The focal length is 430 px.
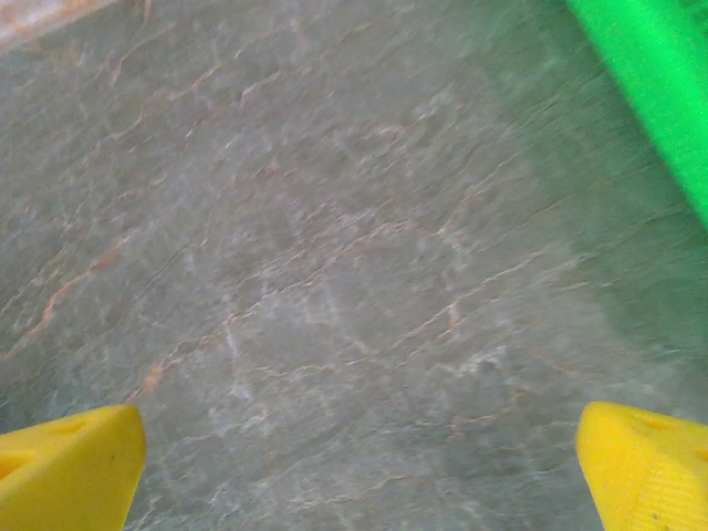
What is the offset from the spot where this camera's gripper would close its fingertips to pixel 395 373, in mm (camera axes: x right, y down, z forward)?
(20, 25, 140)

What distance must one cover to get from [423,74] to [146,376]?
10.40 inches

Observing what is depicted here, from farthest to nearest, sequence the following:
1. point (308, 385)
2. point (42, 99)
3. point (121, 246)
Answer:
point (42, 99) → point (121, 246) → point (308, 385)

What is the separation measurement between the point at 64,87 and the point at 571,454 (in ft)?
1.546

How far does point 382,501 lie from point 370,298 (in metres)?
0.106

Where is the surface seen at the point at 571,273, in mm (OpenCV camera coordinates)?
(109, 6, 219)

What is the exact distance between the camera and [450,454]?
0.707 ft

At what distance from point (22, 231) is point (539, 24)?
1.349ft

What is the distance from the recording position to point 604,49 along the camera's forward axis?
0.727 ft

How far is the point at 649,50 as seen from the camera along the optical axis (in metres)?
0.150

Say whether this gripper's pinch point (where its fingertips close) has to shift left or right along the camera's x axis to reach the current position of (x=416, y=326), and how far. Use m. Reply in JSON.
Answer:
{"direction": "right", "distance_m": 0.031}

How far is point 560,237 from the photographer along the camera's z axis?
0.226 meters

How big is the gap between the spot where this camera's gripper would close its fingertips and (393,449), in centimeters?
14.6

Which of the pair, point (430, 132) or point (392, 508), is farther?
point (430, 132)

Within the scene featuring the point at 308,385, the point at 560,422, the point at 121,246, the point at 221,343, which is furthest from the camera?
the point at 121,246

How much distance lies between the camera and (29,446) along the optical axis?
7.2 centimetres

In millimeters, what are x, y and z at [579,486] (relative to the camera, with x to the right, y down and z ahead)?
(101, 103, 197)

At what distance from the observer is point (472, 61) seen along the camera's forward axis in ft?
0.874

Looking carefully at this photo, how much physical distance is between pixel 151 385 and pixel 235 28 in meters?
0.272

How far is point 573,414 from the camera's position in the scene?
0.204m

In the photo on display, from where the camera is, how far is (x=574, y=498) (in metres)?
0.195

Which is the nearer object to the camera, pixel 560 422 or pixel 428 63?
pixel 560 422

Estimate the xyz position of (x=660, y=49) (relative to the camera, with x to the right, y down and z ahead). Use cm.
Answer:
(10.2, -7.1, 14.4)

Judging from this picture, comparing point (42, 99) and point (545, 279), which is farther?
point (42, 99)

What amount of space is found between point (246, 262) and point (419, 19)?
198 mm

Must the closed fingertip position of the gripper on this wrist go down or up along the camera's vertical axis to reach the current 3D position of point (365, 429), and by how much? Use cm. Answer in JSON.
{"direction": "down", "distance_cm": 5.4}

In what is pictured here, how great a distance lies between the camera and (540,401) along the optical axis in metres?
0.209
